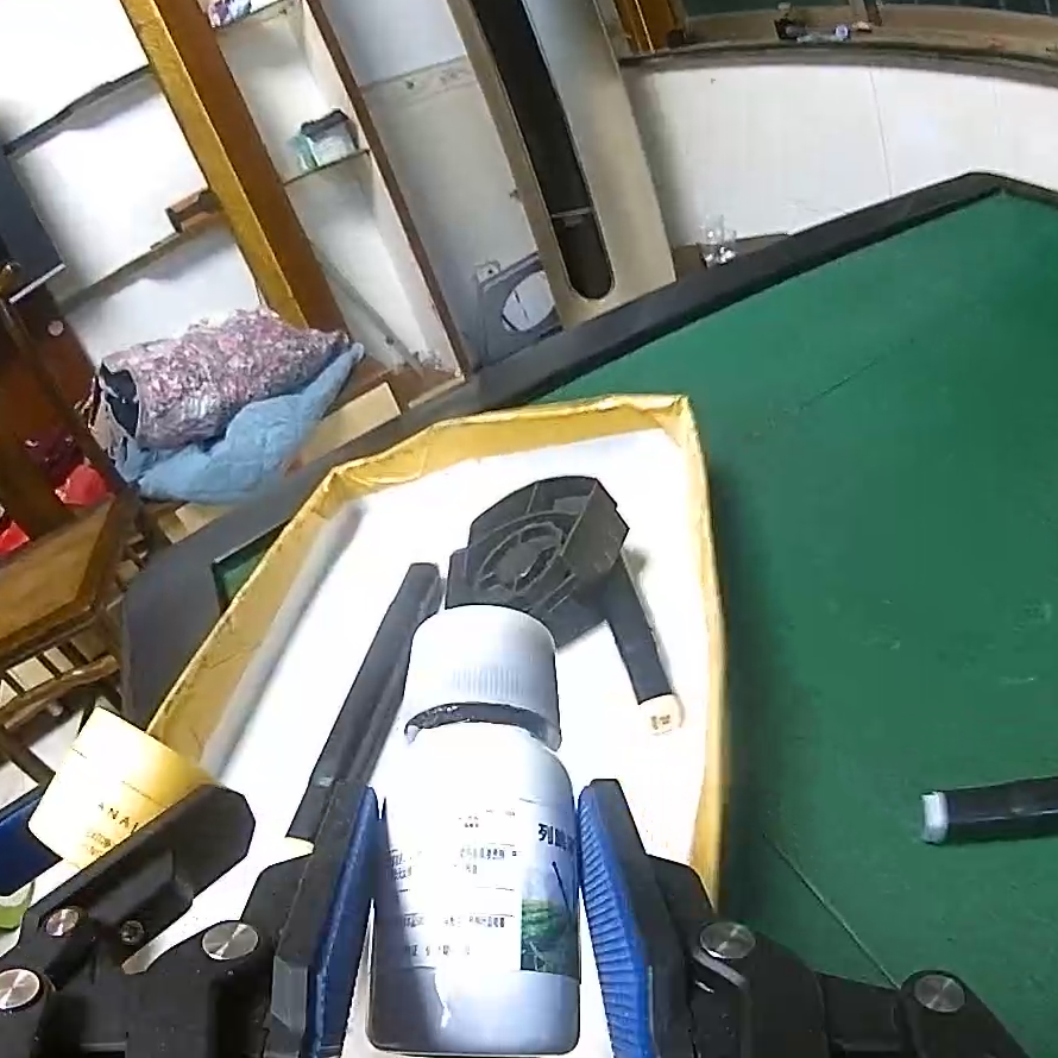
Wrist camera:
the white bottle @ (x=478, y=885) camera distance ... 0.099 meters
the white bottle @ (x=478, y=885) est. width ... 0.028 meters
